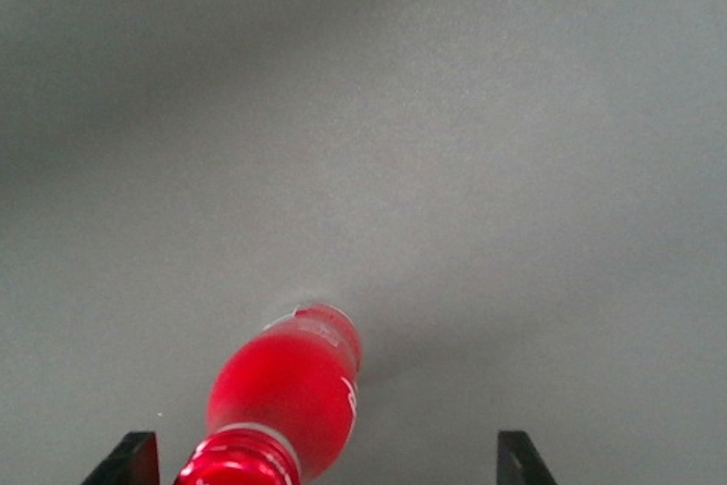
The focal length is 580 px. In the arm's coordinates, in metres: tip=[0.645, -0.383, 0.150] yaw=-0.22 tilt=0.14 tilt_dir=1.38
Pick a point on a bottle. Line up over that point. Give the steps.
Bottle: at (282, 403)
Spot straight below the gripper: (323, 433)
Offset right in the picture ≈ -0.011 m
Offset up in the picture ≈ 0.009 m
Picture right, in the arm's axes = (cos(yaw), sin(yaw)) = (cos(-0.22), sin(-0.22)) = (0.976, -0.218)
Picture up, in the arm's axes = (-sin(yaw), cos(yaw)) = (0.218, 0.976)
Move = offset right × picture right + offset up × picture up = -0.011 × (0.976, -0.218) + 0.009 × (0.218, 0.976) = (-0.009, 0.011) m
Target = tip + move = (0.645, -0.383) + (-0.009, 0.011) = (0.636, -0.372) m
Distance to move = √((-0.009)² + 0.011²) = 0.014 m
Lined up before the move (within 0.02 m)? 0.014 < 0.02, so yes
